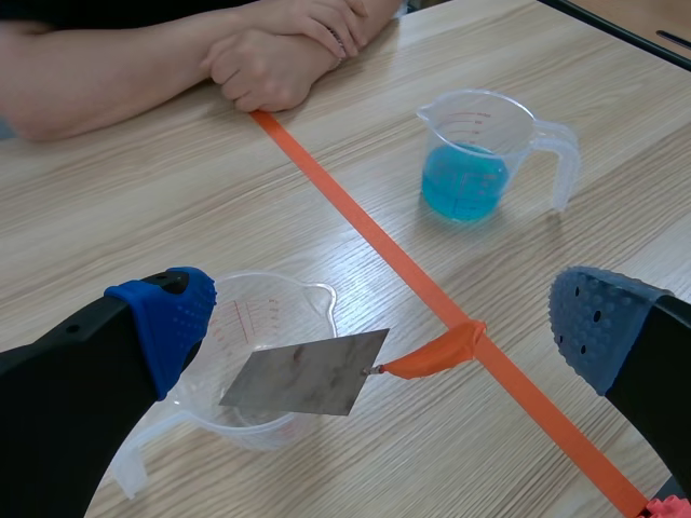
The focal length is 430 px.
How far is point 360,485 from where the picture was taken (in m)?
0.264

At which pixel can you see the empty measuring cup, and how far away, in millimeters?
[251, 316], 272 millimeters

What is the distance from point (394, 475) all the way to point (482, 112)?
31.1cm

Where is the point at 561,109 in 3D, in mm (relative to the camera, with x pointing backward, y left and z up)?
(-510, -259, 193)

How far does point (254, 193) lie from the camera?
410 mm

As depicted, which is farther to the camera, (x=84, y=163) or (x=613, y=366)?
(x=84, y=163)

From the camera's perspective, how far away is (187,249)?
14.47 inches

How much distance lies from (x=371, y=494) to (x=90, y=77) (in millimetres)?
451

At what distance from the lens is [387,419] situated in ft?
0.947

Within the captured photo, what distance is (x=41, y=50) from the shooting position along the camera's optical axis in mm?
397

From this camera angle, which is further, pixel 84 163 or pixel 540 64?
pixel 540 64

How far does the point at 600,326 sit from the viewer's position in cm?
9.1

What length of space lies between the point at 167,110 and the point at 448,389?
42.4 centimetres

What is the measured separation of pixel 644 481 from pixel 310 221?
0.312 meters

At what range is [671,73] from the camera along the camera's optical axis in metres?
0.565

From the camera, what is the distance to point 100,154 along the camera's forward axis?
0.436 meters

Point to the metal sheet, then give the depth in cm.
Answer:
(308, 373), 22.0 cm

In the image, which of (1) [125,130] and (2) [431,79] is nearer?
(1) [125,130]

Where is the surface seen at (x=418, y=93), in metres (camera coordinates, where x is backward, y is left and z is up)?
(-0.519, -0.085, 0.215)
